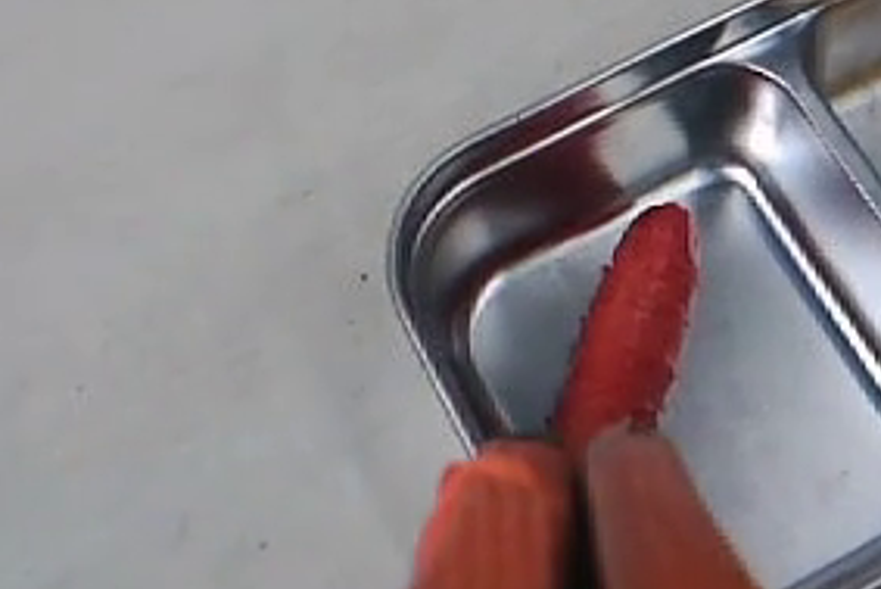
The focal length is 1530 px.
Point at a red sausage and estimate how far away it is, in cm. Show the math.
Location: (636, 322)
Edges: (586, 316), (681, 348)
Size in pixels = sqrt((681 - 586)^2 + (348 - 316)^2) = 100 px
Actual size: about 2.8 cm
Depth = focal length * actual size / size in pixels = 1530 * 2.8 / 100 = 42.8 cm
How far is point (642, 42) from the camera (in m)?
0.50
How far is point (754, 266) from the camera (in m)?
0.46
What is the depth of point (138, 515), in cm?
42.7
